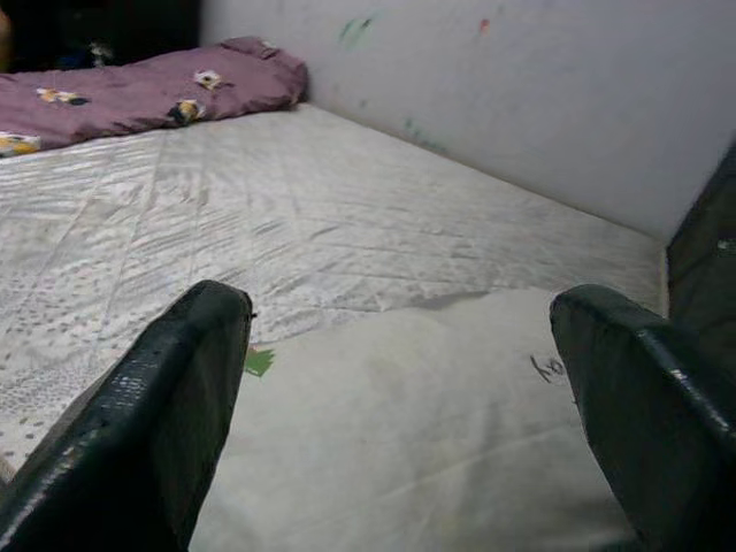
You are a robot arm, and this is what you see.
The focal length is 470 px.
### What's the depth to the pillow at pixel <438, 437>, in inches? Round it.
Roughly 14 inches.

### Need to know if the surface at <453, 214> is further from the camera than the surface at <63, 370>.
Yes.

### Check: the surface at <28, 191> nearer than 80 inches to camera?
Yes.

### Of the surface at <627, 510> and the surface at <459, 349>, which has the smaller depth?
the surface at <627, 510>

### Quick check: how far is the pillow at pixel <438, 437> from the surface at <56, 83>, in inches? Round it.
Best guess: 55 inches.

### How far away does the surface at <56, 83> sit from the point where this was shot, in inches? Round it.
That's 49 inches.

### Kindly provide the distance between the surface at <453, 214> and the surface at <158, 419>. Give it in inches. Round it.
The distance is about 43 inches.

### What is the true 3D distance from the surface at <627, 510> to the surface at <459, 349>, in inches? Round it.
Approximately 14 inches.

